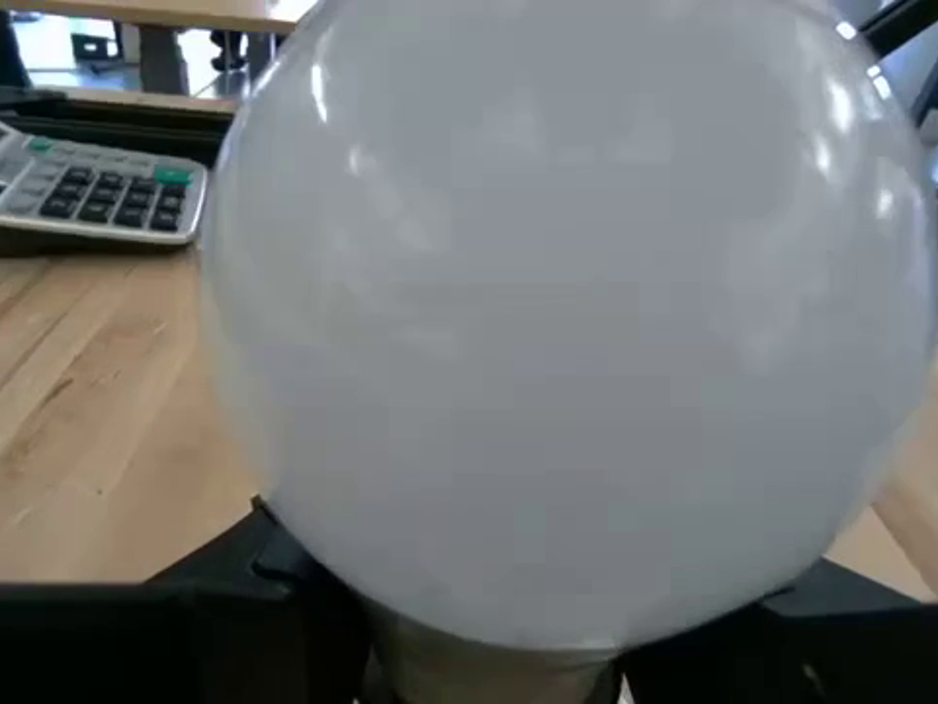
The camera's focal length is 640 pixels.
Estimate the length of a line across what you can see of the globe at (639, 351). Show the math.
Real size ≈ 6.3 cm
Opposite edges: (215, 351), (935, 351)
Apparent size = 935 − 215 = 720 px
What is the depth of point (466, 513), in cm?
5.3
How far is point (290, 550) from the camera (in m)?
0.066
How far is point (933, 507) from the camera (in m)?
0.186
